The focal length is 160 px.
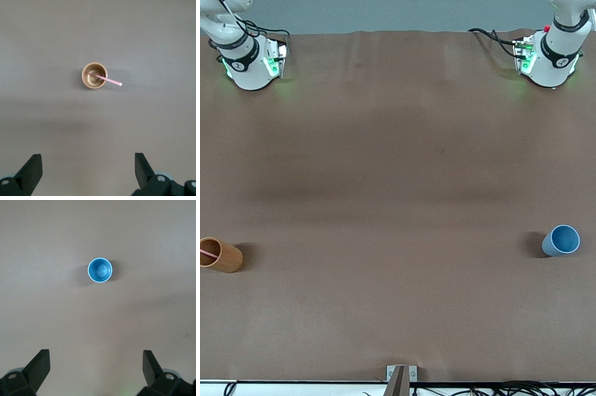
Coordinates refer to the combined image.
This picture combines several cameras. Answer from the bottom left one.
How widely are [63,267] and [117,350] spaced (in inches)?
15.71

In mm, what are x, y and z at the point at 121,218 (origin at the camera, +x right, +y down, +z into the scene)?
(87, -287, 571)

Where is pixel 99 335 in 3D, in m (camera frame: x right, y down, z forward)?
(0.005, 0.154, 0.644)

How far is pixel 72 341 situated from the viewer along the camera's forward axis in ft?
2.138

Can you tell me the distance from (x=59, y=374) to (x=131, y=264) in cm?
54.4

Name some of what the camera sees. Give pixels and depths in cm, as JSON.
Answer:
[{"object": "blue cup", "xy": [100, 270], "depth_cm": 59.2}]

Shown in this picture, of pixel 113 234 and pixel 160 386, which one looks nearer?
pixel 160 386

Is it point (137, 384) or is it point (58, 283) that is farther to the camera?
point (137, 384)

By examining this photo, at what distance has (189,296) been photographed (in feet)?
1.985

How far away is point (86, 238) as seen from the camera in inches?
23.13

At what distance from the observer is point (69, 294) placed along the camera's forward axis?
24.49 inches

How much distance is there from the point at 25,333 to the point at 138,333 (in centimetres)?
46.0

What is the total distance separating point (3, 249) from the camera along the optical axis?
0.605 meters

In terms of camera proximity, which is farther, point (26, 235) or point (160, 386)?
point (26, 235)

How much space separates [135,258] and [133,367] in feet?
1.480

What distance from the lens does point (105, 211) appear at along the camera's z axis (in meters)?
0.570

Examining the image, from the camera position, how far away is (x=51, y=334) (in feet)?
2.133

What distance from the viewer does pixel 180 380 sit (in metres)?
0.104
